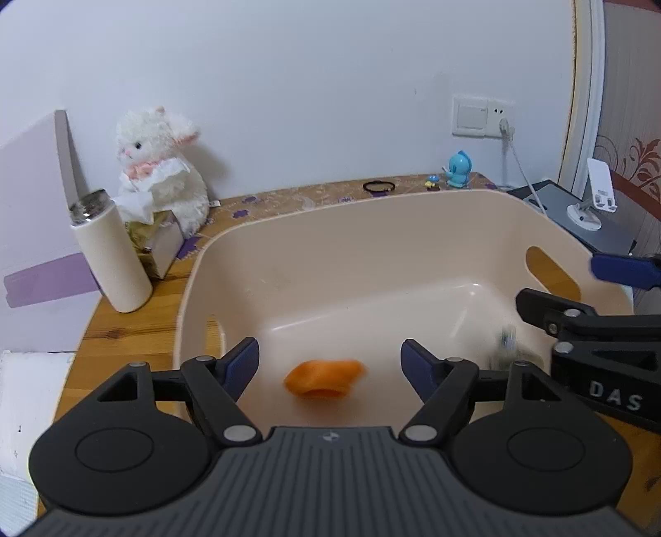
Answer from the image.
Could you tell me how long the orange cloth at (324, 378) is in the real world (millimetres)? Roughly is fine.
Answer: 64
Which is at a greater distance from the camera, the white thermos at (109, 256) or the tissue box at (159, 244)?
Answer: tissue box
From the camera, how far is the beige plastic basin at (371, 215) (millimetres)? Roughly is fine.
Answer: 267
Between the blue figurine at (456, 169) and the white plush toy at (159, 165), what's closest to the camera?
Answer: white plush toy
